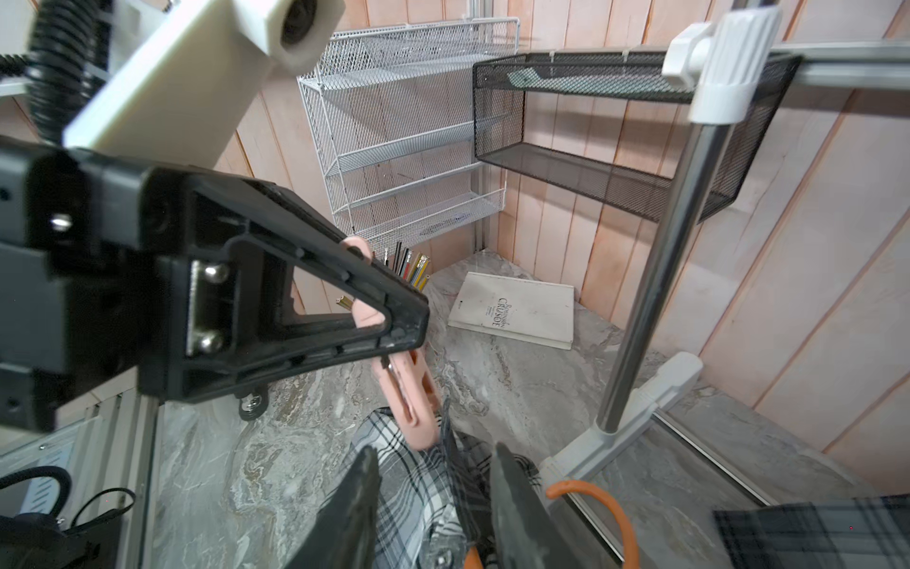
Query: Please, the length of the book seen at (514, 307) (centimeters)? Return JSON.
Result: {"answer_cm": 22.3}
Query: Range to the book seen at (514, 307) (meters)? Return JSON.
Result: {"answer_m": 0.610}
